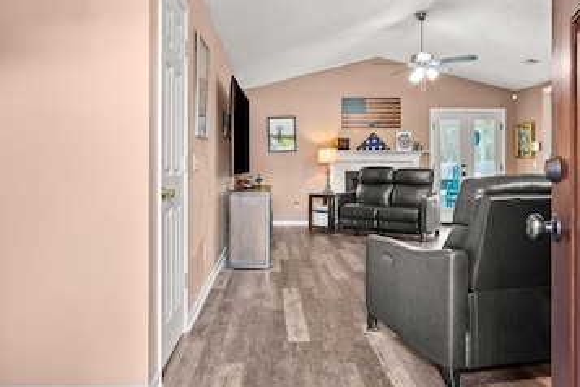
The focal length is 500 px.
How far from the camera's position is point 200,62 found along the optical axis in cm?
338

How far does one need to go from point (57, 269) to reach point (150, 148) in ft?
2.05

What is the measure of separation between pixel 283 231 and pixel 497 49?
13.0ft

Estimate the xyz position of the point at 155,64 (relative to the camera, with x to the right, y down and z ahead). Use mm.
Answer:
(-585, -562, 2133)

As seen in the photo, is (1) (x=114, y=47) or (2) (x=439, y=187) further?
(2) (x=439, y=187)

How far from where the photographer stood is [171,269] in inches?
102

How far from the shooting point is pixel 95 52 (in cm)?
203

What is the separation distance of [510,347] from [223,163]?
333 centimetres

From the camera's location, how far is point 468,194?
89.9 inches

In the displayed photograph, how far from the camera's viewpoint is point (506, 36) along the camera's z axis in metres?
6.37

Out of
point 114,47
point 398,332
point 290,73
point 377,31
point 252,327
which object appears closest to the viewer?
point 114,47

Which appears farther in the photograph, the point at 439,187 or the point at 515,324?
the point at 439,187

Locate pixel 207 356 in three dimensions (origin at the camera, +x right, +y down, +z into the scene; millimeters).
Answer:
(-426, 825, 2608)

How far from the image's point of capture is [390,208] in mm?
6994

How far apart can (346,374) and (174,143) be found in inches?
56.8

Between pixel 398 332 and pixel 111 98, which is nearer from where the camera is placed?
pixel 111 98

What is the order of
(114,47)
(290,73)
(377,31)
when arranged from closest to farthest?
(114,47) < (377,31) < (290,73)

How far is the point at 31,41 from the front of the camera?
2.01m

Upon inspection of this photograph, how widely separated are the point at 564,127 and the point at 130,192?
161 cm

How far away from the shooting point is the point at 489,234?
2.16 m

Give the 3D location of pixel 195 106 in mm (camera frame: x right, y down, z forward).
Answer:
(-620, -574, 3251)

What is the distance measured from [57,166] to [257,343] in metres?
1.42

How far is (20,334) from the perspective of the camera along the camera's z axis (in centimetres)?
207
